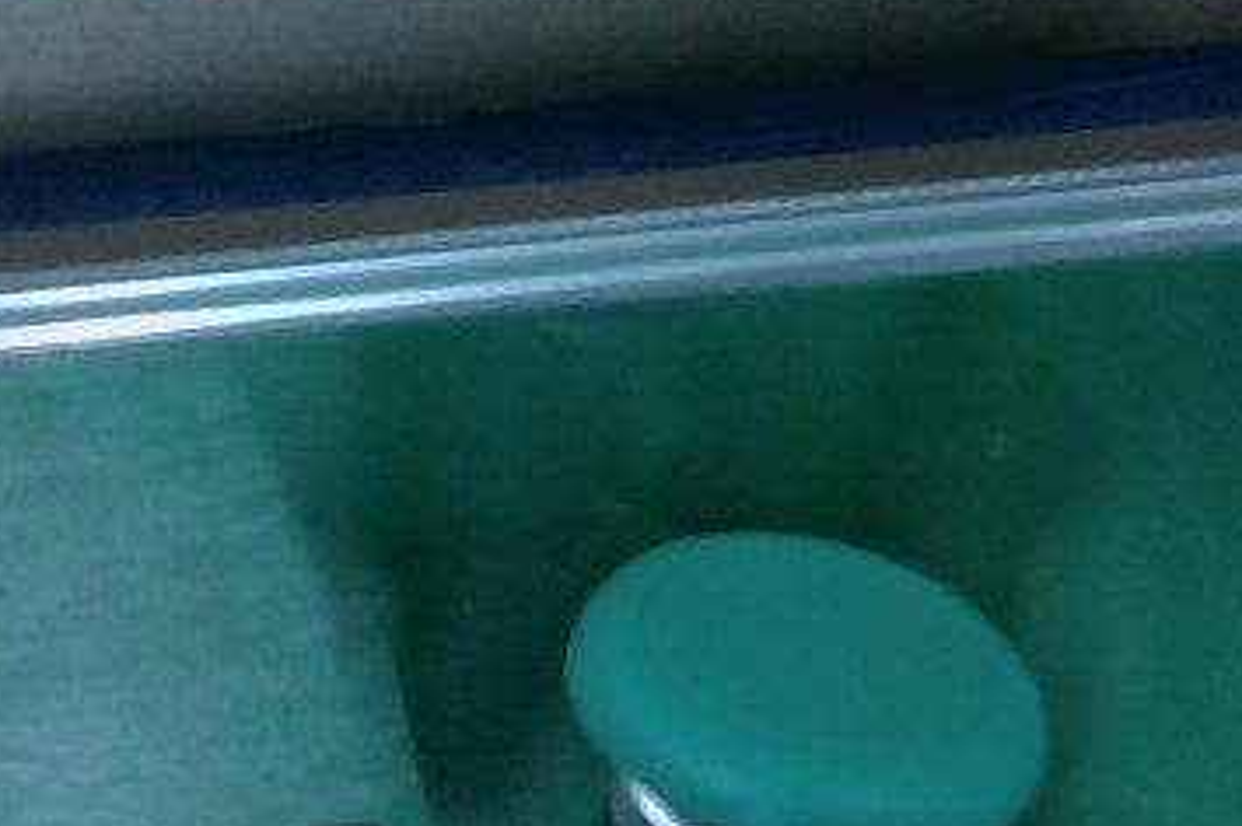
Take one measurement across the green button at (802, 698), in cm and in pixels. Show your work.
Physical size ≈ 4.2 cm
Edges: (576, 637), (1042, 764)
Apparent size = √((1042 - 576)² + (764 - 637)²) = 483 px
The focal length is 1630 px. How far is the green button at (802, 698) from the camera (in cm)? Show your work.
Depth = focal length · physical size / apparent size = 1630 · 4.2 / 483 = 14.2 cm
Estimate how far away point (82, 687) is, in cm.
15.4
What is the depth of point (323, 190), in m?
0.21
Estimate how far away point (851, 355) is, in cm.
14.6
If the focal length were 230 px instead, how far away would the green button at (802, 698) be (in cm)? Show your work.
Depth = focal length · physical size / apparent size = 230 · 4.2 / 483 = 2.0 cm
